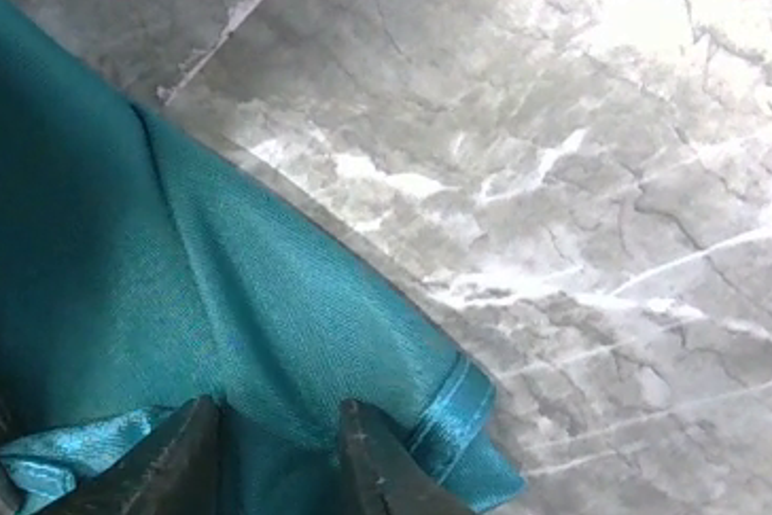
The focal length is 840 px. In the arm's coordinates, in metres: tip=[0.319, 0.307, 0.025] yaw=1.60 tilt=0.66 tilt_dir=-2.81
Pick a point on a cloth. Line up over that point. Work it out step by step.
Cloth: at (128, 280)
Spot straight below the gripper: (275, 419)
Error right in the image ≈ -0.027 m
Error up in the image ≈ 0.024 m
Image right, in the arm's axes = (cos(yaw), sin(yaw)) = (cos(1.60), sin(1.60)) = (-0.029, 1.000)
Image up, in the arm's axes = (-sin(yaw), cos(yaw)) = (-1.000, -0.029)
Move = error right × image right + error up × image up = -0.027 × (-0.029, 1.000) + 0.024 × (-1.000, -0.029) = (-0.023, -0.028) m
Target = tip + move = (0.319, 0.307) + (-0.023, -0.028) = (0.296, 0.279) m
Distance to move = √((-0.023)² + (-0.028)²) = 0.036 m
Already lined up (within 0.02 m)? 0.036 ≥ 0.02, so no
